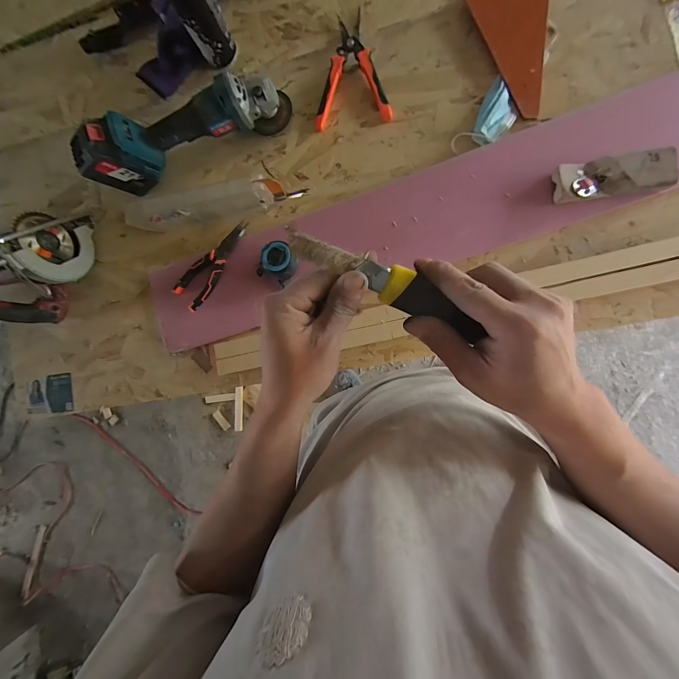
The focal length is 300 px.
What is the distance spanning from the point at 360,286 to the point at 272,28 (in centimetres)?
69.1

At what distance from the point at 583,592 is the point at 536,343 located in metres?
0.12

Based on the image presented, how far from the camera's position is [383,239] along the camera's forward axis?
1.723 ft

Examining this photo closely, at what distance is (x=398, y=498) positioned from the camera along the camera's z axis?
20.5cm

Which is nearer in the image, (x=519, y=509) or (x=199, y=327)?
(x=519, y=509)

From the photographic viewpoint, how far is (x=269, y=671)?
0.14 metres

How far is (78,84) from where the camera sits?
649mm

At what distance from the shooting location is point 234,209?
56.0 cm

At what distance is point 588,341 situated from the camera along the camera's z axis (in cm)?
122.2

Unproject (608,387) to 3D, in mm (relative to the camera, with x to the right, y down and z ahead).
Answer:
(1065, 188, 1195)

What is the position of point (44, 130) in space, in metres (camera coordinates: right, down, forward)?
(-0.634, -0.449, 0.649)

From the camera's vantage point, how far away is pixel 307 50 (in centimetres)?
57.2

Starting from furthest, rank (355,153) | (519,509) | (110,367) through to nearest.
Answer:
(110,367)
(355,153)
(519,509)

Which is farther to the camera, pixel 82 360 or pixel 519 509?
pixel 82 360

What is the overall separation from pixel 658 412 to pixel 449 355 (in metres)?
1.49

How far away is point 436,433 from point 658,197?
553 millimetres

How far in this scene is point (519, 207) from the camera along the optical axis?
19.14 inches

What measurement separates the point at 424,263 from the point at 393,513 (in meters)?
0.17

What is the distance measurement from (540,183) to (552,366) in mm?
435

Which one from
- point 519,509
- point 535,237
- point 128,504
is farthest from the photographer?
point 128,504

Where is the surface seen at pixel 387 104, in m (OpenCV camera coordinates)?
(0.084, -0.412, 0.530)

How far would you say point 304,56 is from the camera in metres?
0.57

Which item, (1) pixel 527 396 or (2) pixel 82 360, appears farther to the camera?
(2) pixel 82 360
